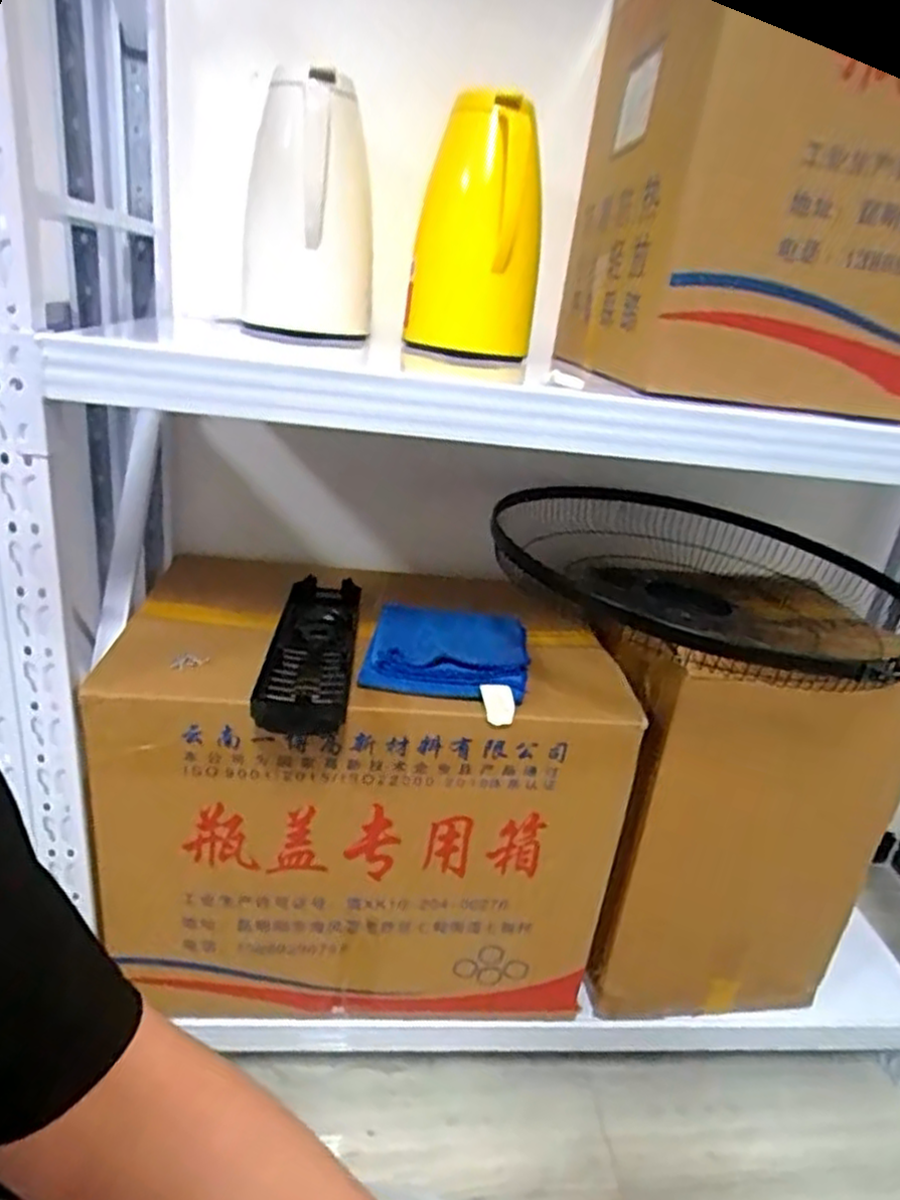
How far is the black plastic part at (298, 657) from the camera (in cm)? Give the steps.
Endpoints: (315, 577), (288, 739)
Real span ≈ 18.9 cm
Span in the image = sqrt((315 - 288)^2 + (739 - 577)^2) = 164 px
Focal length ≈ 730 px
Depth = focal length * real span / span in the image = 730 * 18.9 / 164 = 84.1 cm
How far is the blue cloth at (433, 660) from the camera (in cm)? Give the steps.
Endpoints: (367, 647), (529, 666)
Real span ≈ 19.0 cm
Span in the image = sqrt((529 - 367)^2 + (666 - 647)^2) = 163 px
Depth = focal length * real span / span in the image = 730 * 19.0 / 163 = 85.1 cm
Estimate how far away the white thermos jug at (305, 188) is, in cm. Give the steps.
Endpoints: (316, 66), (307, 339)
Real span ≈ 31.7 cm
Span in the image = sqrt((316 - 307)^2 + (339 - 66)^2) = 273 px
Depth = focal length * real span / span in the image = 730 * 31.7 / 273 = 84.8 cm
